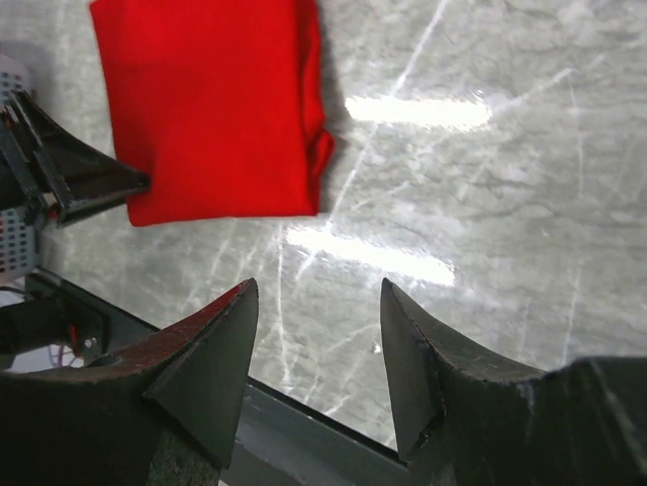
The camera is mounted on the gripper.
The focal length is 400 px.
The gripper's remaining advance to be level with the red cloth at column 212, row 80 is 9 inches.
Compared with the jaws, the red cloth is off to the left.
